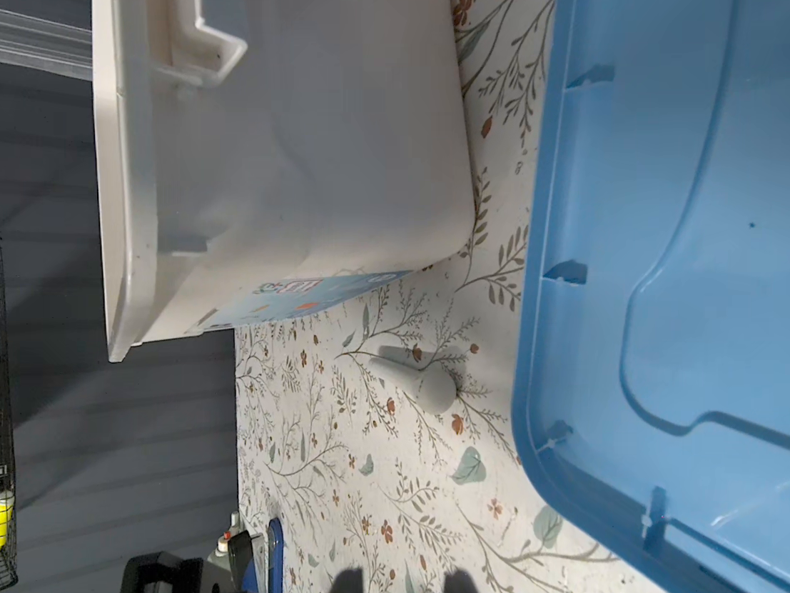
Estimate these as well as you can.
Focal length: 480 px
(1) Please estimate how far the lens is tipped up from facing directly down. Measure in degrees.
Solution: 58°
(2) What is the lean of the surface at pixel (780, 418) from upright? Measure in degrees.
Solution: 88°
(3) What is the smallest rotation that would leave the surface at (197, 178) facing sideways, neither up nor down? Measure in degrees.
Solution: 10°
